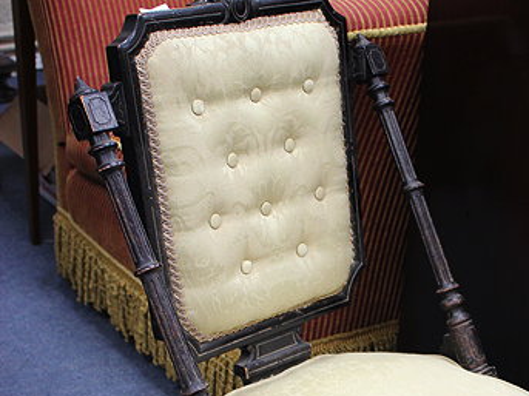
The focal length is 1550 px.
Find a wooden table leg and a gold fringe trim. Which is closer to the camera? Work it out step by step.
Wooden table leg: pixel (25, 97), depth ≈ 313.5 cm
Gold fringe trim: pixel (134, 316), depth ≈ 280.1 cm
Comparison: 280.1 < 313.5
Answer: gold fringe trim
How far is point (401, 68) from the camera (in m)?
2.29
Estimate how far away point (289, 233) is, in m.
1.98
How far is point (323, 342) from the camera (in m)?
2.58
